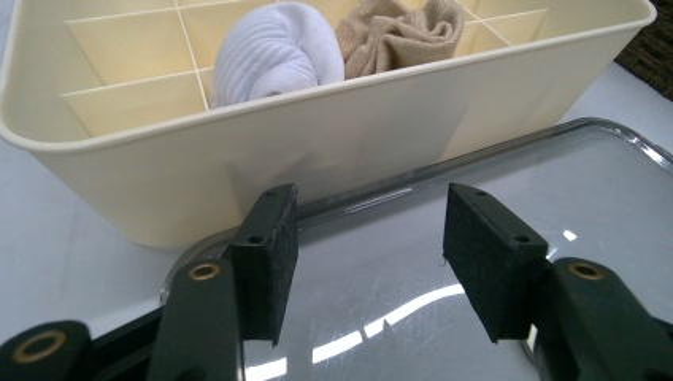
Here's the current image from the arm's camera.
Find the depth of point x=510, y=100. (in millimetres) About 177 millimetres.
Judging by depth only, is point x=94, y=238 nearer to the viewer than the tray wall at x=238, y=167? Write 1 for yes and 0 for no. 0
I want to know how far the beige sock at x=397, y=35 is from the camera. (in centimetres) About 14.8 centimetres.
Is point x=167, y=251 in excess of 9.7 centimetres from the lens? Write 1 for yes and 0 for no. 1
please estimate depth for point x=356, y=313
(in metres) About 0.149 metres.
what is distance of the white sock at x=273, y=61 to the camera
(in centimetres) About 15.1 centimetres.
